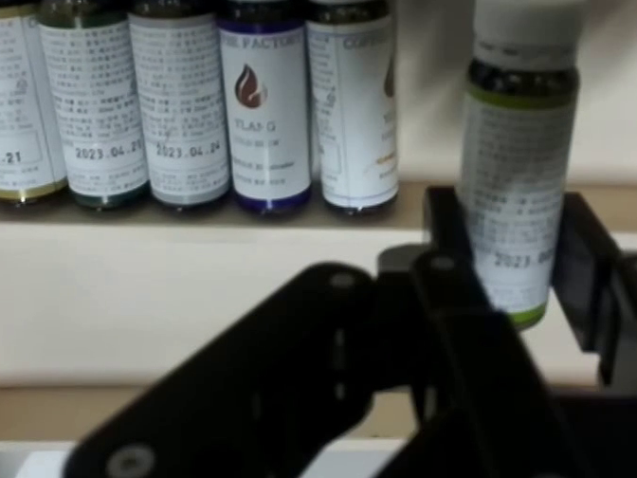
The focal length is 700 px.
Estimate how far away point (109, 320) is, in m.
0.251
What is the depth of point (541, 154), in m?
0.152
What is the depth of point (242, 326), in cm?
10.7
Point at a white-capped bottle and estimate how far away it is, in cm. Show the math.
Location: (351, 31)
Opposite edges: (311, 80), (393, 76)
Size in the image = √((393 − 311)² + (80 − 76)²) = 82 px
Physical size ≈ 2.3 cm
Distance = focal length × physical size ÷ size in the image = 700 × 2.3 ÷ 82 = 19.6 cm
